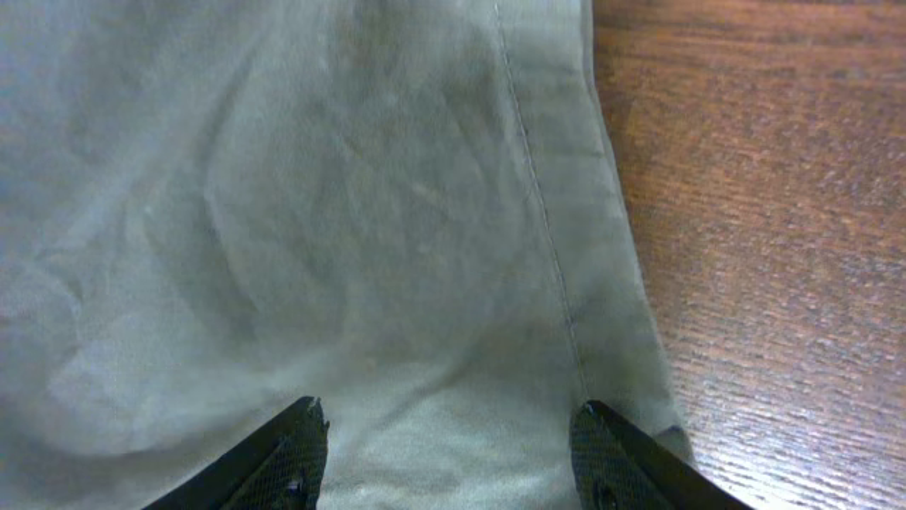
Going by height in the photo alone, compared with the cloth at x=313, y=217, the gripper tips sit lower.
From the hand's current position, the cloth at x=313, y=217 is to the left.
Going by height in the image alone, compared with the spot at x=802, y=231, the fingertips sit lower.
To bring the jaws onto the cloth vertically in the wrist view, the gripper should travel 2.5cm up.
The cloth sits 13.4cm from the camera.
